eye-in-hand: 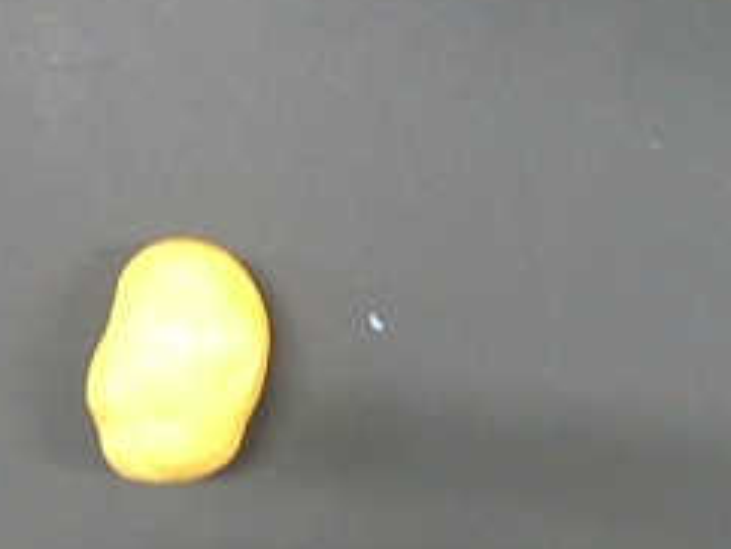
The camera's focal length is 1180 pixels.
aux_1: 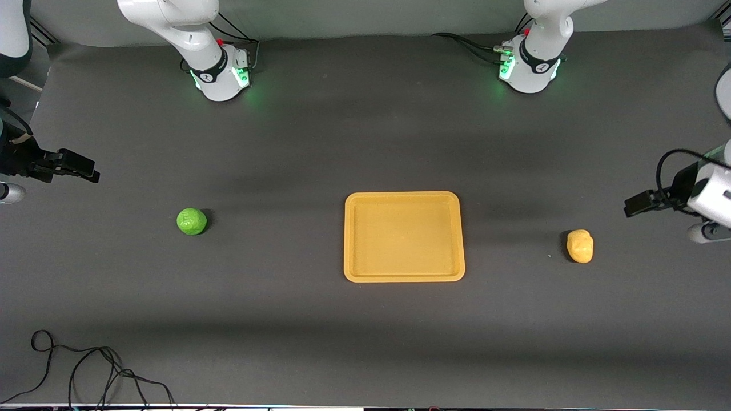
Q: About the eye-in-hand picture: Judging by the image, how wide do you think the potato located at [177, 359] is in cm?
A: 6.5 centimetres
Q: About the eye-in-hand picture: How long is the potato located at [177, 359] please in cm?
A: 9.3 centimetres
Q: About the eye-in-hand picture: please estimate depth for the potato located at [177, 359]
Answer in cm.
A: 42.9 centimetres
